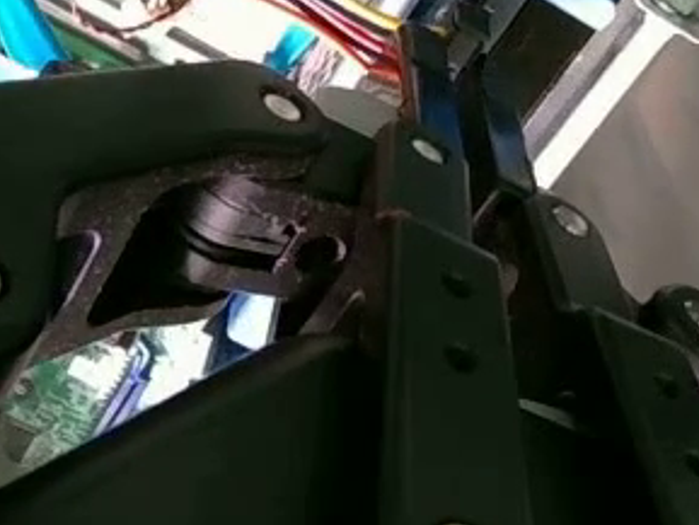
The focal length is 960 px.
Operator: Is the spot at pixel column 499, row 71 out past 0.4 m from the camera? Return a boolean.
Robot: false
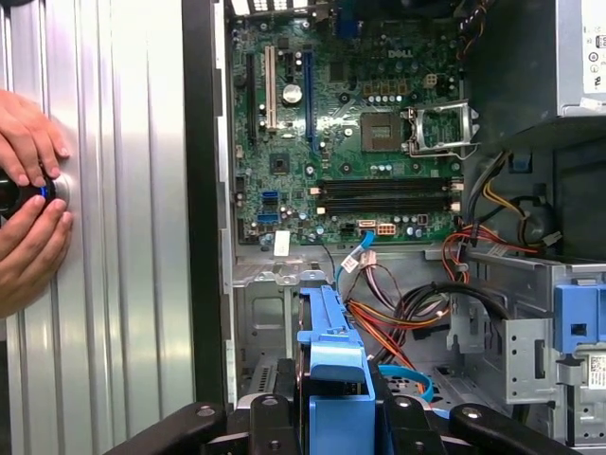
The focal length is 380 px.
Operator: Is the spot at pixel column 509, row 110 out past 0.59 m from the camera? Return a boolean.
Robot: false
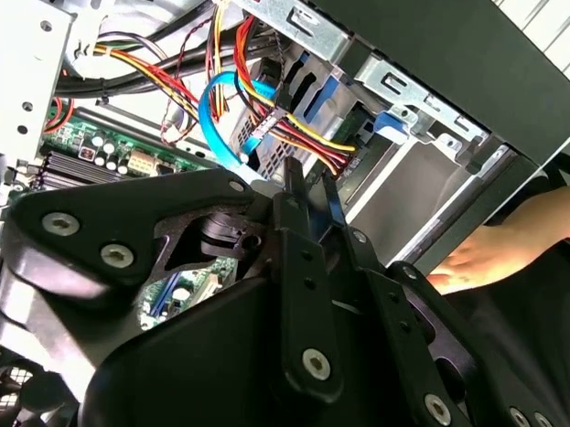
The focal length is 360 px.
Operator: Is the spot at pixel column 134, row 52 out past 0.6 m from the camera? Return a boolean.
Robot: false
